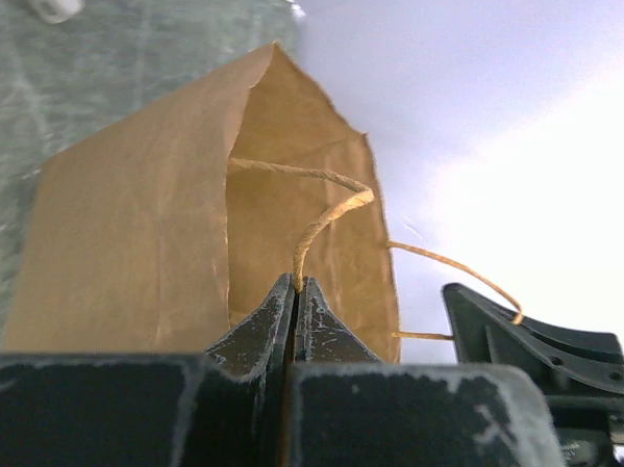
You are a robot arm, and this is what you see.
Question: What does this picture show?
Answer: It shows a close-up of an open brown paper bag with twisted handles, seen past the black parts of a gripper.

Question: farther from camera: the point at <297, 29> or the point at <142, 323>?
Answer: The point at <297, 29>

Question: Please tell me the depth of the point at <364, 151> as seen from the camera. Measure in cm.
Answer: Approximately 35 centimeters

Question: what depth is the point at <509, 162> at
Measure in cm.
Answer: Approximately 70 centimeters

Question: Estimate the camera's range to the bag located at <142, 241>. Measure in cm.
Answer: Approximately 23 centimeters

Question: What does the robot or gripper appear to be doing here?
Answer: Handling a brown paper bag

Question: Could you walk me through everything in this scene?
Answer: An open brown paper bag with twisted paper handles fills the middle of the view, with black gripper parts along the bottom and right edges. The bag seems to be resting on a mottled grey-green surface, seen at the upper left. The right side of the background is pale and very bright, and a small whitish object is partly visible at the top left.

